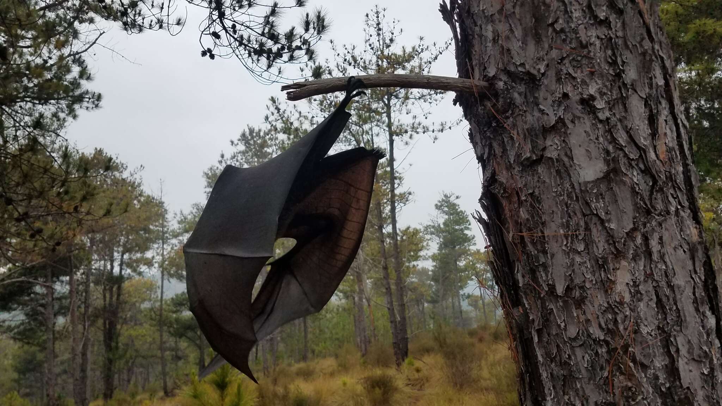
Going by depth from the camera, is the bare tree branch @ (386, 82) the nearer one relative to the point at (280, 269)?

yes

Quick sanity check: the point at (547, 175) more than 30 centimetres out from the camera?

yes

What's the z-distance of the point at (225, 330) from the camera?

50.7 centimetres

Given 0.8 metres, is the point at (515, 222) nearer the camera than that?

yes

